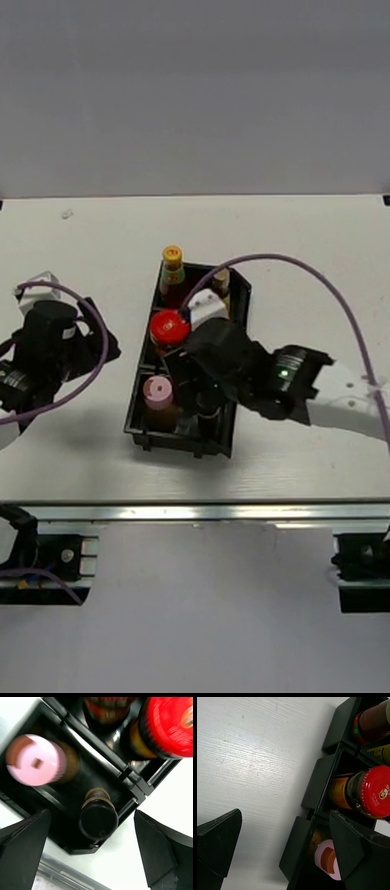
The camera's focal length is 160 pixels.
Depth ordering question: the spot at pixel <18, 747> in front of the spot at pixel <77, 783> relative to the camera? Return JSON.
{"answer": true}
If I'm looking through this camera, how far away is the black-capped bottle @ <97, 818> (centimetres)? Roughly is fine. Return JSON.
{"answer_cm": 15}
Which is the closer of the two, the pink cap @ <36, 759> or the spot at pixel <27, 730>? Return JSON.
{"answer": "pink cap @ <36, 759>"}
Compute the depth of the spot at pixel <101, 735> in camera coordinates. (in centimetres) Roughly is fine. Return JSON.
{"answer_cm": 24}
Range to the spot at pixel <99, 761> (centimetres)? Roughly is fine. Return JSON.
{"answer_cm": 18}
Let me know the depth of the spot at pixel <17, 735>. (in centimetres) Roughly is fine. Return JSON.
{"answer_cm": 17}
